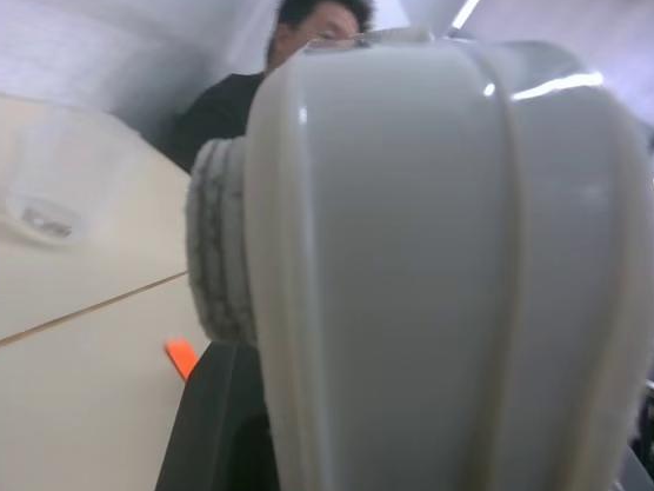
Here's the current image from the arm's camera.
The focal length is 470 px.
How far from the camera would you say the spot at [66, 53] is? around 0.660 meters
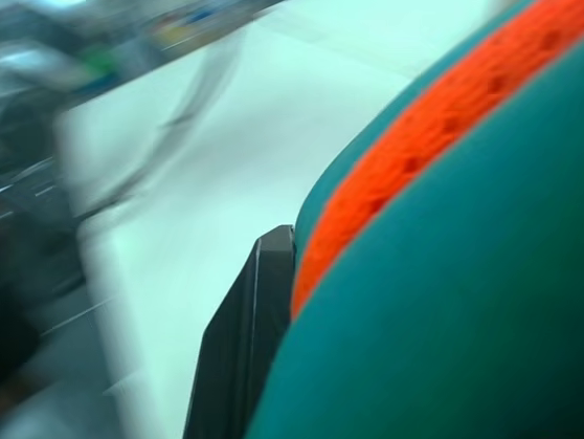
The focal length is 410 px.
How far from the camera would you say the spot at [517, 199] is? around 0.054 meters
